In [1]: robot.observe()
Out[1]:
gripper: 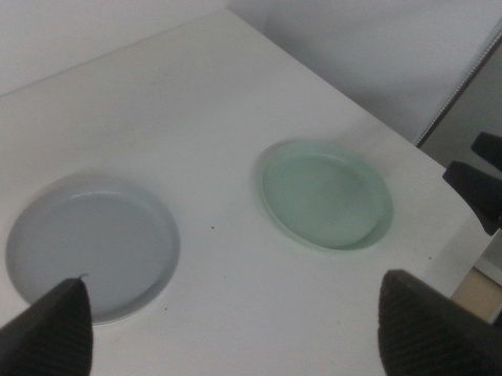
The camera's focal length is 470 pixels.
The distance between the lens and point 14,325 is 3.5 inches.
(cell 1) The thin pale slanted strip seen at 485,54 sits 30.4 inches from the camera.
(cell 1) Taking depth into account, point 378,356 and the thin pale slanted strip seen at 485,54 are 20.4 inches apart.
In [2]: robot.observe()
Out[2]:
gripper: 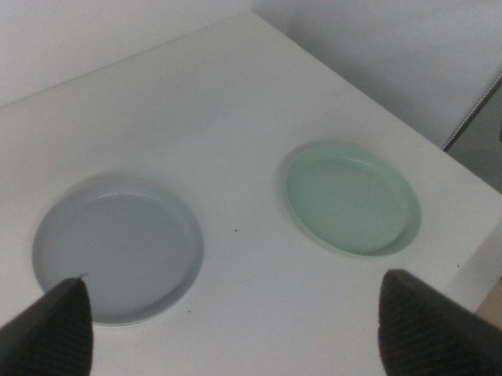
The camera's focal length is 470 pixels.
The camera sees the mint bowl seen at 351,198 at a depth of 25.9 inches.
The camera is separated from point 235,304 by 20.9 inches.
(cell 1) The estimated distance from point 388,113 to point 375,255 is 16.5 inches.
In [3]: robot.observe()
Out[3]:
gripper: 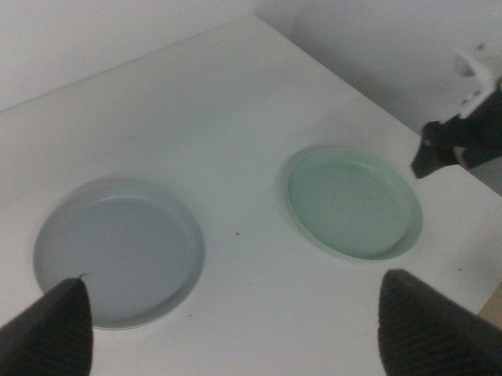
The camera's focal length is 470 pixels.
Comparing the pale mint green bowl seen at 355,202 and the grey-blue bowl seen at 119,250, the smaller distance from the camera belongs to the grey-blue bowl.
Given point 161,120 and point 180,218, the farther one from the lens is point 161,120.
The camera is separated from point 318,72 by 32.7 inches.
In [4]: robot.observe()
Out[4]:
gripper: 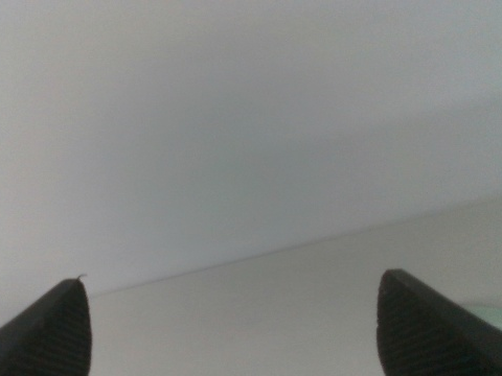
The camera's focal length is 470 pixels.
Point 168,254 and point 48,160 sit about 8.5 inches from each other.
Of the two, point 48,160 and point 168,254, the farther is point 168,254.
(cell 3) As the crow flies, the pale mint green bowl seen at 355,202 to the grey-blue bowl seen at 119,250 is 12.7 inches.
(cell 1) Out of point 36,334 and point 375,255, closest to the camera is point 36,334.
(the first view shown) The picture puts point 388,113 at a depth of 37.4 inches.
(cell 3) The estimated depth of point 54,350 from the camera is 3.7 inches.
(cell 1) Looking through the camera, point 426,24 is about 32.1 inches away.
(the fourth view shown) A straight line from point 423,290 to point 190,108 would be 19.5 inches long.
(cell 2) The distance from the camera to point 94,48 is 27.2 inches.
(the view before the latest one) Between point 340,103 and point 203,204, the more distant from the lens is point 340,103.
